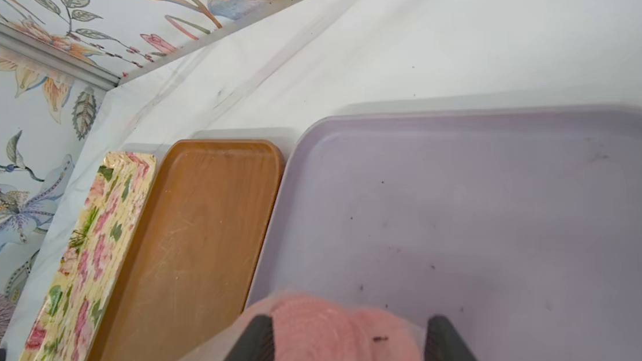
How far laterally do the gripper fingers have to travel to be aligned with the lilac tray located at x=544, y=225?
[A] left 0.078 m
[B] right 0.078 m
Answer: [B] right 0.078 m
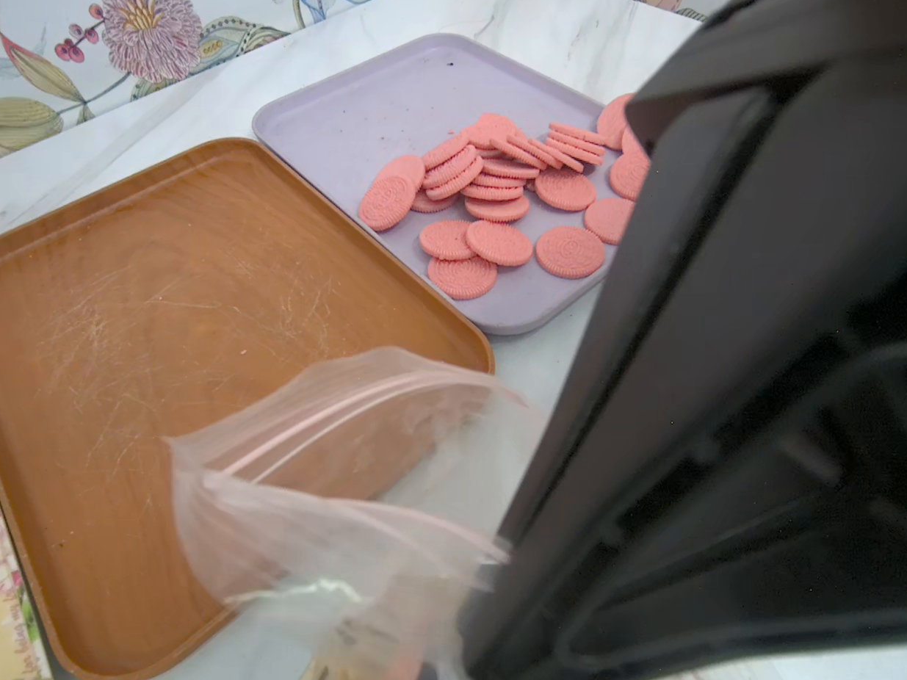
How far laterally do the gripper fingers have to travel to be aligned with the lilac tray located at x=394, y=105?
[A] left 0.059 m
[B] right 0.059 m
Answer: [A] left 0.059 m
